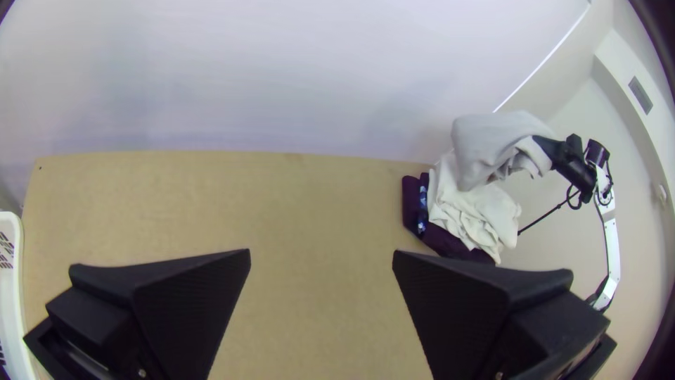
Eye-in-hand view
### How do the spot at pixel (267,141) and the spot at pixel (338,336) compare, which is closer to the camera?
The spot at pixel (338,336) is the nearer one.

### Give me the direct distance from the spot at pixel (267,141) to the spot at pixel (159,200).
Best guess: 360 millimeters.

### What's the distance from my viewpoint to the spot at pixel (279,20)?
Roughly 359 millimeters from the viewpoint.

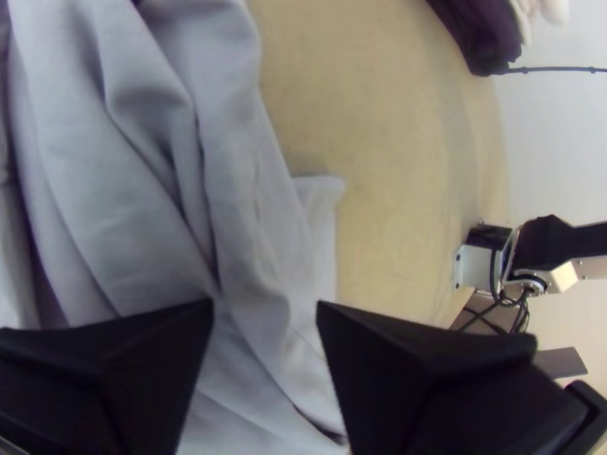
### How do the spot at pixel (410,148) and the spot at pixel (275,63) compare, which is closer to the camera?
The spot at pixel (275,63) is the nearer one.

### Give me the direct distance from the spot at pixel (449,238) to the spot at pixel (359,136).
Best guess: 177 millimeters.

### What's the distance from my viewpoint to the spot at pixel (382,180)?
Roughly 203 millimeters from the viewpoint.

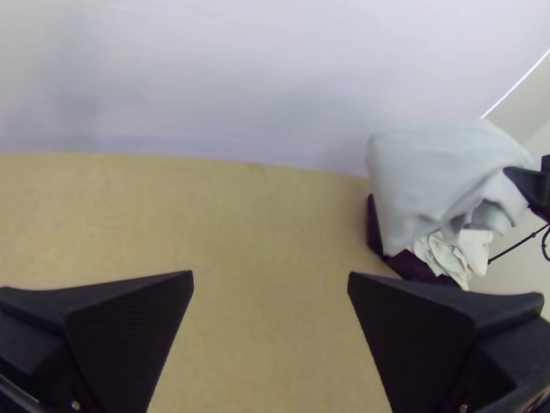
### How do the spot at pixel (360,269) and the spot at pixel (333,308) compare, which is closer to the camera?
The spot at pixel (333,308) is the nearer one.

### Give me the direct distance from the spot at pixel (360,269) to the spot at pixel (333,308).
Best guess: 131 millimeters.

### What's the distance from my viewpoint to the spot at pixel (438,24)?
Roughly 429 millimeters from the viewpoint.

